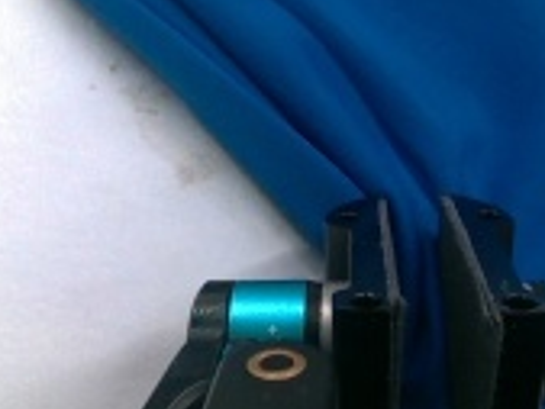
Query: Now determine: the spot at x=256, y=301 or the spot at x=227, y=146, which is farther from the camera?
Result: the spot at x=227, y=146
Query: how far is it the spot at x=256, y=301 to the spot at x=411, y=11
Report lengths in millimetres.
Result: 81 millimetres
Query: What is the depth value of the spot at x=230, y=246 (millimetres)?
Result: 117 millimetres
Query: which is deeper the spot at x=269, y=243 or the spot at x=411, y=11
Result: the spot at x=411, y=11
Query: Find the distance between the spot at x=436, y=362 and the camera. Report lengths in millimetres.
Result: 96 millimetres
Query: From the spot at x=227, y=146, how far is the spot at x=133, y=217 (millimetres)?
Result: 20 millimetres
